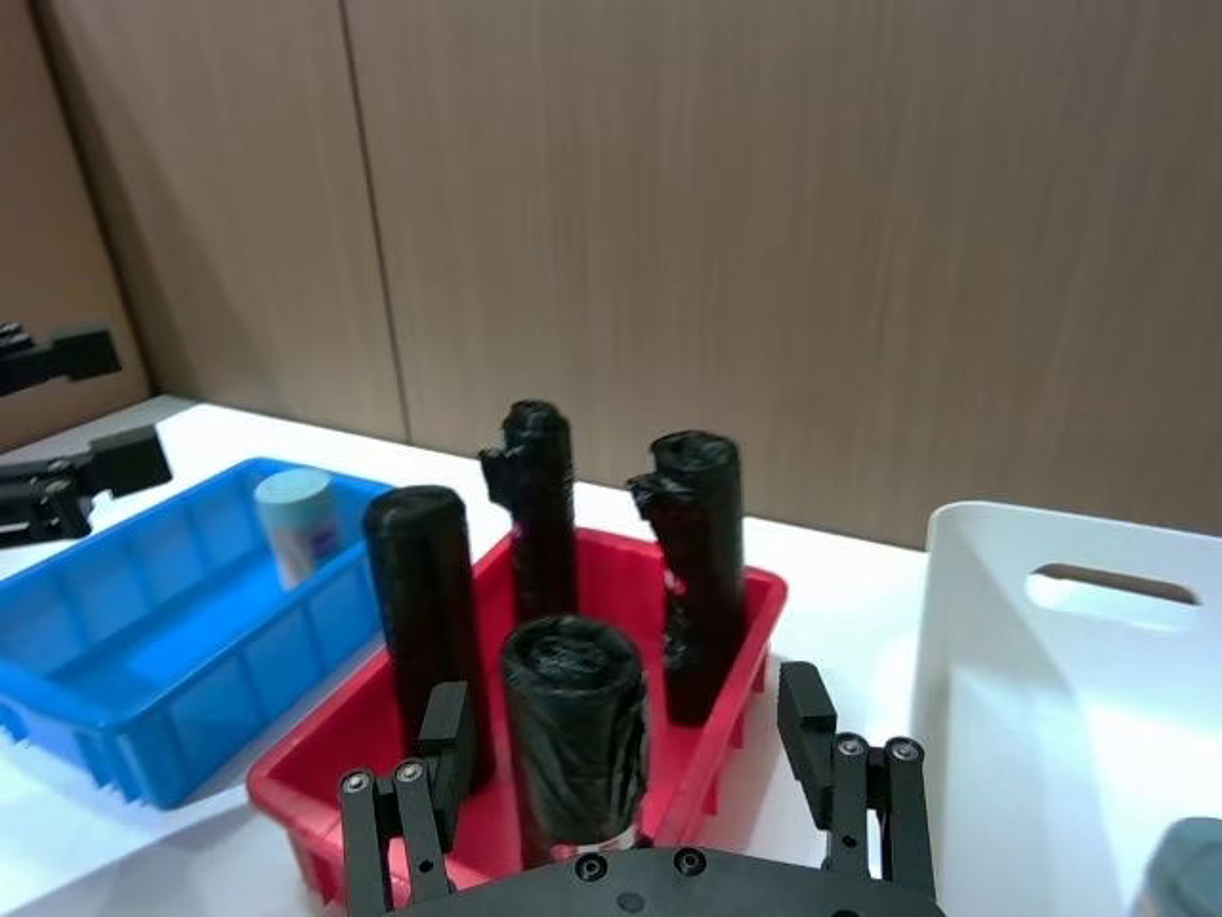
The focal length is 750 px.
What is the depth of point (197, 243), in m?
0.79
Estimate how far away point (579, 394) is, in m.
0.66
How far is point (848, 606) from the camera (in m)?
0.53
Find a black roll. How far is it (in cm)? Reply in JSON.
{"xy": [569, 669], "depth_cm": 23.7}
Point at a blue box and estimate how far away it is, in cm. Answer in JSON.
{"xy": [155, 644], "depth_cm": 49.4}
